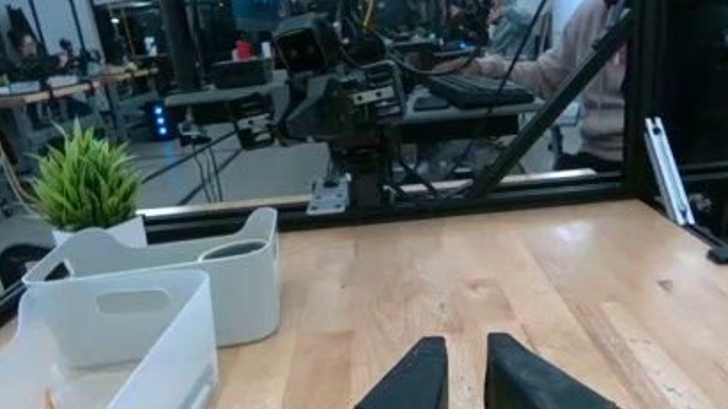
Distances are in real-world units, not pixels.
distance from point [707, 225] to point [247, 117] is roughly 60.6 centimeters
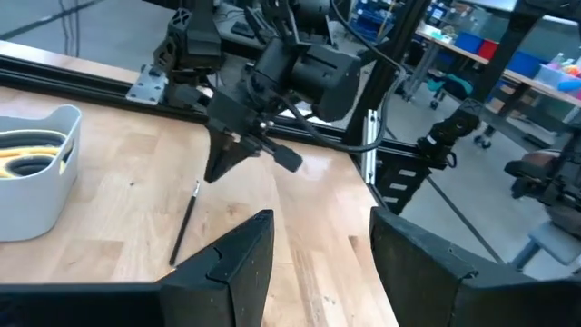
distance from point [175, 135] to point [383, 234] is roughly 45.9 centimeters
